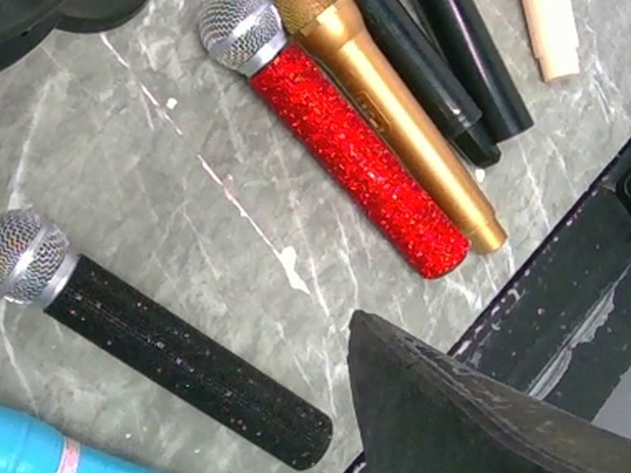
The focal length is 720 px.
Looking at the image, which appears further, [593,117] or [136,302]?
[593,117]

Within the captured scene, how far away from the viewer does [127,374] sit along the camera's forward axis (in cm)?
41.4

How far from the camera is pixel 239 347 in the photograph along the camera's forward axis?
0.453 m

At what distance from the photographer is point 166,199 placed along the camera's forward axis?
44.4 cm

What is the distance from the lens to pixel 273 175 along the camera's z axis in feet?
1.588

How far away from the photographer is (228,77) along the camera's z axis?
478 mm

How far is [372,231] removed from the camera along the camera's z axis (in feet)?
1.694

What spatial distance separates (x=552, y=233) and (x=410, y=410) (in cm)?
51.4

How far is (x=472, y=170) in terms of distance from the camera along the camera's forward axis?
568 mm

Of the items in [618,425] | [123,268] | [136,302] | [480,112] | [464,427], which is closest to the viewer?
[464,427]

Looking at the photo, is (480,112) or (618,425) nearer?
(480,112)

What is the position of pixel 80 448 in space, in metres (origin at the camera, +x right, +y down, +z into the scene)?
(-0.124, 0.113, 0.364)

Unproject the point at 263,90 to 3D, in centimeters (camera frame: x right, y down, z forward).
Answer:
(-3.5, -9.4, 46.3)

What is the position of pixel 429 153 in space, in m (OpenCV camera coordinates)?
(0.074, -0.056, 0.514)

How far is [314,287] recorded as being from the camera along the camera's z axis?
0.487 metres

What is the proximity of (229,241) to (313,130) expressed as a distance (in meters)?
0.089

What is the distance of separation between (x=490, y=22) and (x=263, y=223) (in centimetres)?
26.6

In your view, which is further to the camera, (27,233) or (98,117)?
(98,117)

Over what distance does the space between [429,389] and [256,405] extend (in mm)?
328

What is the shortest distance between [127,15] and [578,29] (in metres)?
0.393

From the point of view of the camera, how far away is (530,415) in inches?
3.85

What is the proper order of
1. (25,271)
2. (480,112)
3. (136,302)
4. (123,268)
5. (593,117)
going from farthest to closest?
1. (593,117)
2. (480,112)
3. (123,268)
4. (136,302)
5. (25,271)

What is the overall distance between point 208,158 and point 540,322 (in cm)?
28.4
